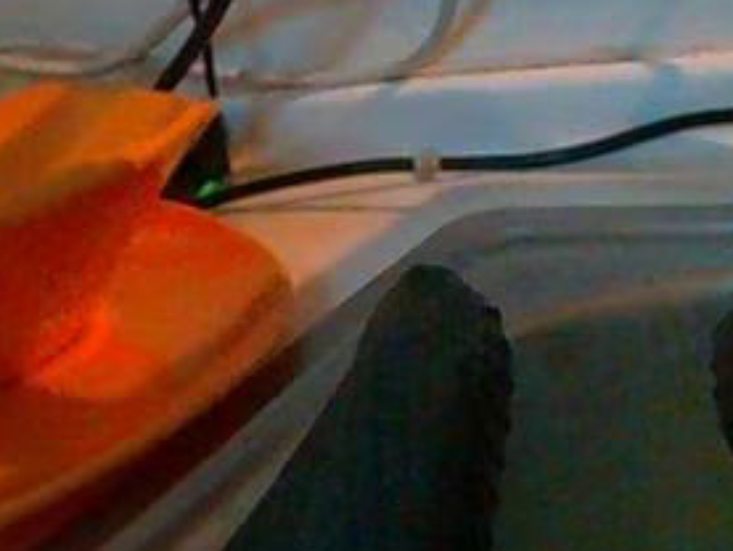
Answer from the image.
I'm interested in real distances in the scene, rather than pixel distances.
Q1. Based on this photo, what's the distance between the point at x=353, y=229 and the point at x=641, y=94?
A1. Somewhere around 0.118 m.

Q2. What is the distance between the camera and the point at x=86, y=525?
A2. It's 0.238 m away.

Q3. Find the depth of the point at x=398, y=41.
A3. Somewhere near 0.436 m.

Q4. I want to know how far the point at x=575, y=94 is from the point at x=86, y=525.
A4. It's about 0.243 m.

